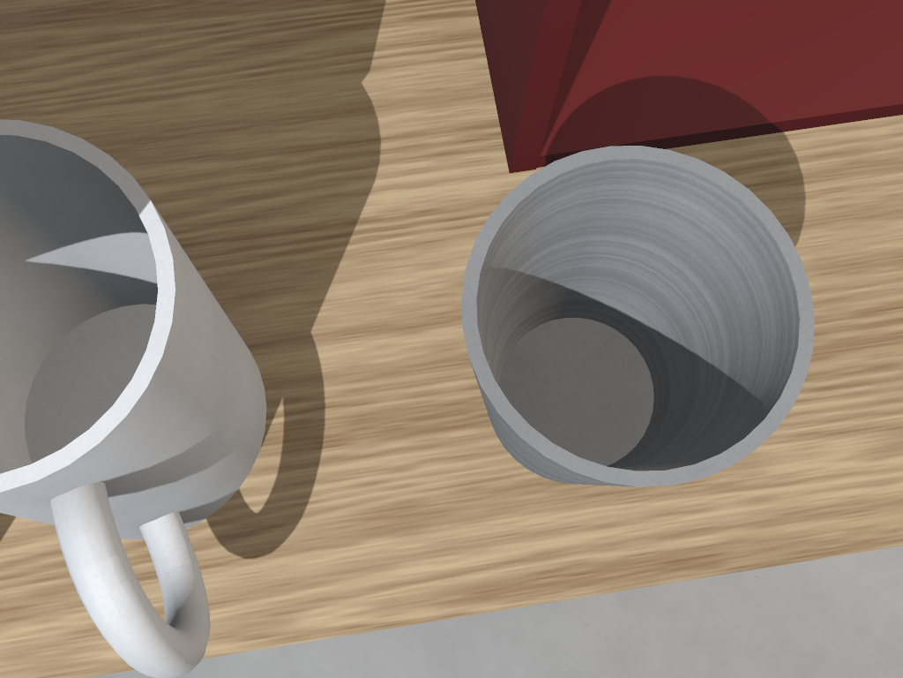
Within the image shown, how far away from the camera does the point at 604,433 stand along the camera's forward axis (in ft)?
0.92

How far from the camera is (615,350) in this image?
0.939ft

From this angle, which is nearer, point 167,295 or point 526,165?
point 167,295

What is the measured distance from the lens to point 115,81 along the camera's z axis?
0.31m

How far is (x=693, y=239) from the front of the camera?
231mm

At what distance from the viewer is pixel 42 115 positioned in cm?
30.3

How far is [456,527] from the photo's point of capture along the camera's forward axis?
0.906 ft

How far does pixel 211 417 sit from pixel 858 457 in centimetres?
17.8

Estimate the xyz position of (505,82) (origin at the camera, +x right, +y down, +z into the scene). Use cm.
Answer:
(1.5, -7.1, 28.4)

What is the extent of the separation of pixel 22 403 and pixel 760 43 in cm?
23.6

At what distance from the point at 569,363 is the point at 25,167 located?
0.15 meters

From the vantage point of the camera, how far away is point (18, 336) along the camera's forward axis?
0.855 ft

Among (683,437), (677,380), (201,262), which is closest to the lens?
(683,437)

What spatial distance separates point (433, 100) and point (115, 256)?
111 millimetres

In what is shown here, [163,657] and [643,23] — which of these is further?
[643,23]

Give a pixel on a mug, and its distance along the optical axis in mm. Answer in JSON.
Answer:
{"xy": [84, 365], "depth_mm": 280}

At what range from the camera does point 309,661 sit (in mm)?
898

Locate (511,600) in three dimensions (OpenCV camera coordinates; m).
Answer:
(0.016, 0.070, 0.272)
